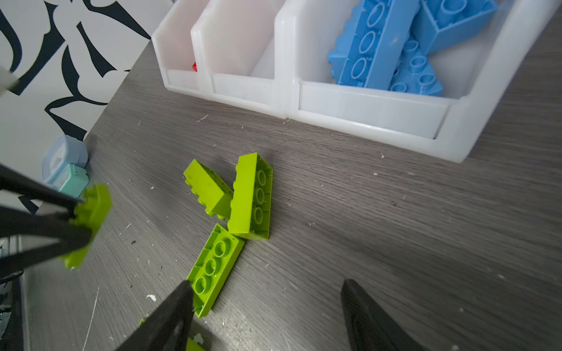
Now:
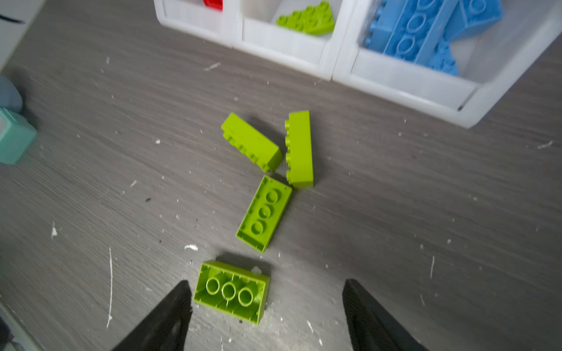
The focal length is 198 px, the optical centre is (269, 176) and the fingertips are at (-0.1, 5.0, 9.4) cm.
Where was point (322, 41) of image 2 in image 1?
[268, 81]
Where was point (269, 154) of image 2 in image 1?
[214, 202]
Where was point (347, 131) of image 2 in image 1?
[311, 172]
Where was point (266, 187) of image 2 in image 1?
[218, 237]
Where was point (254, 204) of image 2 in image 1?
[204, 256]
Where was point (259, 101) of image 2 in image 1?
[232, 145]
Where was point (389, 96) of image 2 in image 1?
[348, 129]
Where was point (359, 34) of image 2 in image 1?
[299, 67]
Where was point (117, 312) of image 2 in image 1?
out of view
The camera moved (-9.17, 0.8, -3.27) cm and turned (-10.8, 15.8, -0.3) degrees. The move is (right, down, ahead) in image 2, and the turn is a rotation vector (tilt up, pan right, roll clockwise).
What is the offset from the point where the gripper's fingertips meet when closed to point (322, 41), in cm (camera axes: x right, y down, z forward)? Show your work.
In image 1: (268, 81)
Lens distortion: small
Without the rotation = (268, 81) rotated by (10.8, -15.8, 0.3) degrees = (209, 24)
Disparity in x = 209 − 322 = -113 px
Pixels from centre = 209 − 269 = -60 px
Depth = (focal length × move right − pixels from centre × move ahead) ÷ disparity = (198 × (-9.17) − (-60) × (-3.27)) ÷ (-113) = (-1815.66 − 196.2) ÷ (-113) = -2011.86 ÷ (-113) = 17.8 cm
Right of the camera ≈ 4.8 cm
Down from the camera ≈ -11.4 cm
Offset = (right, down, depth) − fingertips = (4.8, -11.4, 17.8) − (-0.1, 5.0, 9.4) = (4.9, -16.4, 8.4) cm
Between the fingers? no
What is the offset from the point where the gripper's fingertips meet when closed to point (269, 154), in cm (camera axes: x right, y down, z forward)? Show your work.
In image 1: (214, 202)
Lens distortion: small
Without the rotation = (214, 202) rotated by (10.8, -15.8, 0.3) degrees = (149, 165)
Disparity in x = 149 − 269 = -120 px
Pixels from centre = 149 − 269 = -120 px
Depth = (focal length × move right − pixels from centre × move ahead) ÷ disparity = (198 × (-9.17) − (-120) × (-3.27)) ÷ (-120) = (-1815.66 − 392.4) ÷ (-120) = -2208.06 ÷ (-120) = 18.4 cm
Right of the camera ≈ 0.1 cm
Down from the camera ≈ -1.9 cm
Offset = (right, down, depth) − fingertips = (0.1, -1.9, 18.4) − (-0.1, 5.0, 9.4) = (0.2, -6.9, 9.0) cm
Between the fingers? no
